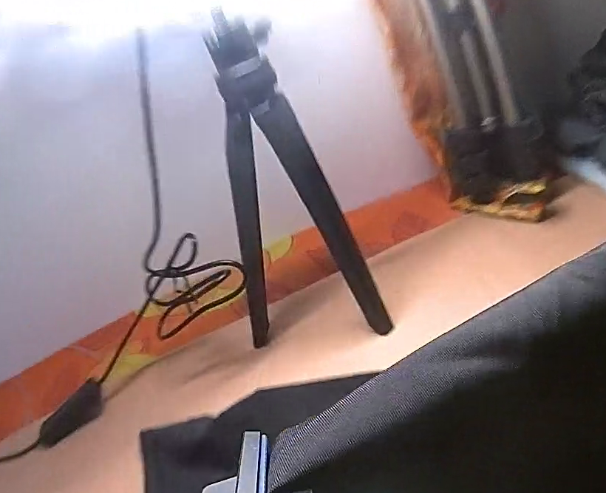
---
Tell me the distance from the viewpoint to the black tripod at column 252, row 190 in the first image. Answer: 10.4 in, roughly.
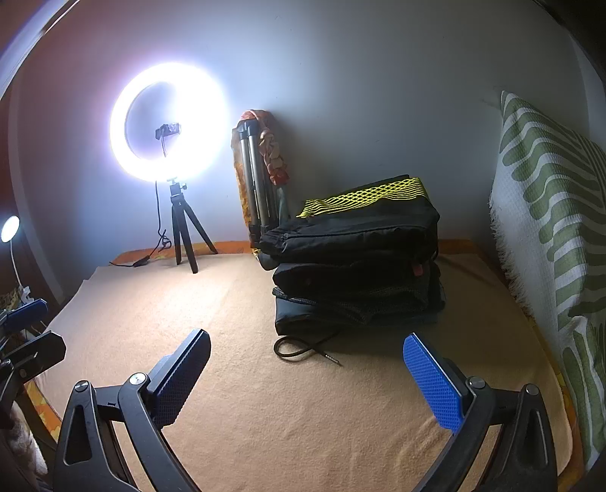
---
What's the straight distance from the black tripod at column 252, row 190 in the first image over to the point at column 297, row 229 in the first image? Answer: They're about 4.9 in apart.
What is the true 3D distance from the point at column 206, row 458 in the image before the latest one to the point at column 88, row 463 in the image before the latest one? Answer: The distance is about 3.7 in.
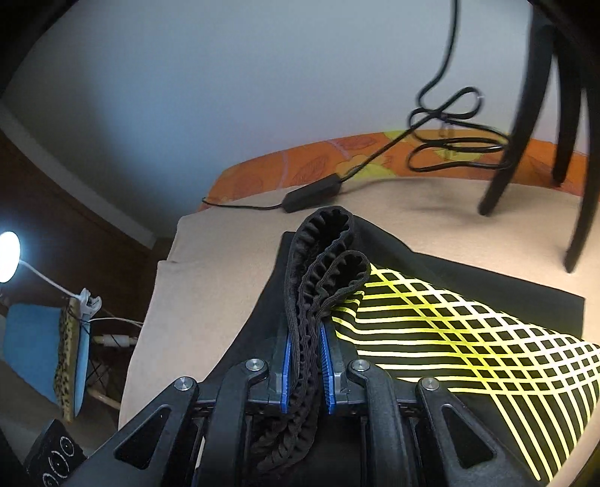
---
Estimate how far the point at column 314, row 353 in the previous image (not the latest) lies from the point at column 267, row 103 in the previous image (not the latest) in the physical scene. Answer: Straight line: 19.3 in.
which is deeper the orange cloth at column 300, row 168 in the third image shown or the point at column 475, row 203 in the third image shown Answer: The orange cloth at column 300, row 168 in the third image shown lies farther out.
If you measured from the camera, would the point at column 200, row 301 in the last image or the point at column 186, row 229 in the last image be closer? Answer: The closer one is the point at column 200, row 301 in the last image.
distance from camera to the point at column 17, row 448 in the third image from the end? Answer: That's 11.0 in.
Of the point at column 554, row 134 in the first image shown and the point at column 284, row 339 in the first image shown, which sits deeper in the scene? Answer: The point at column 554, row 134 in the first image shown sits farther back.
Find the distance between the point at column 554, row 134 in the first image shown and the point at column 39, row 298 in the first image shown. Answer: About 18.6 in apart.
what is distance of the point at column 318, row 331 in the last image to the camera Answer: Looks like 4.1 in.
